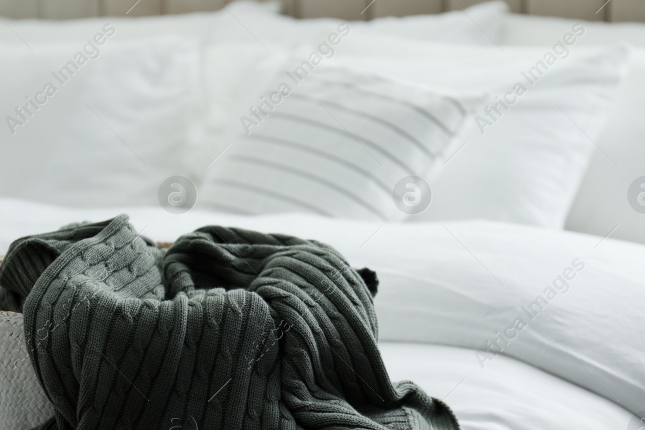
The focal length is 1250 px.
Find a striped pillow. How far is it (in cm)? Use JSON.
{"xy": [335, 145], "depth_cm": 216.6}
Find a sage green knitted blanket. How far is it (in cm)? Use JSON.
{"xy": [226, 410], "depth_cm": 130.7}
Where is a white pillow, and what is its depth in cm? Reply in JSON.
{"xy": [46, 127], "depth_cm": 258.9}
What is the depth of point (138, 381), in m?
1.295
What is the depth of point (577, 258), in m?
1.733
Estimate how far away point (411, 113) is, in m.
2.162
